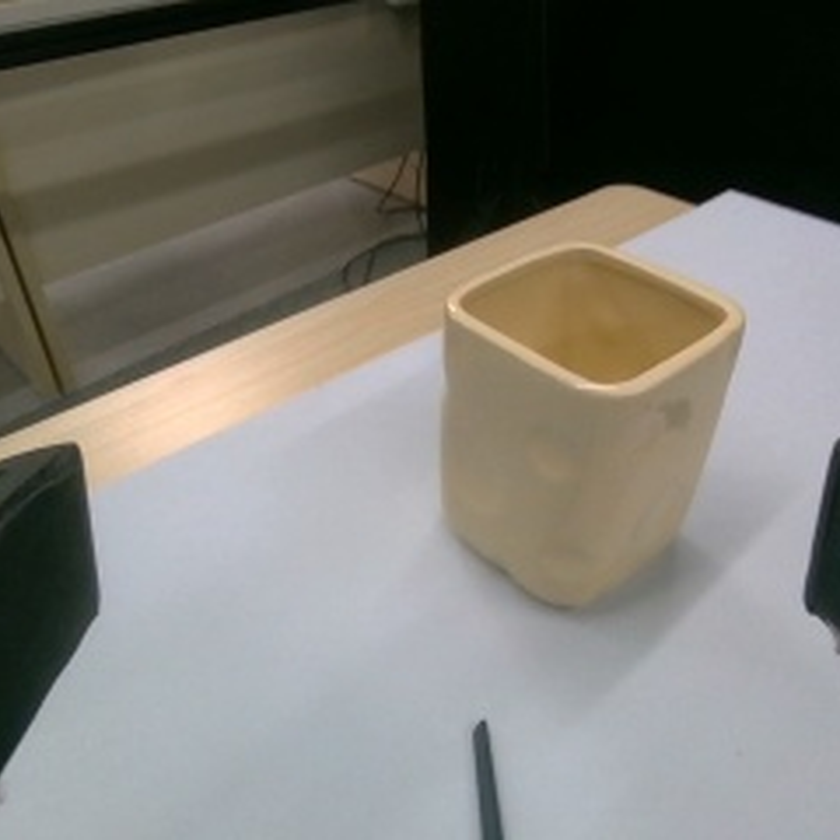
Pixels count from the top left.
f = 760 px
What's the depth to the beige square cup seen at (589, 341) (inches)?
12.5 inches
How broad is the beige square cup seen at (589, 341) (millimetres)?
99 millimetres
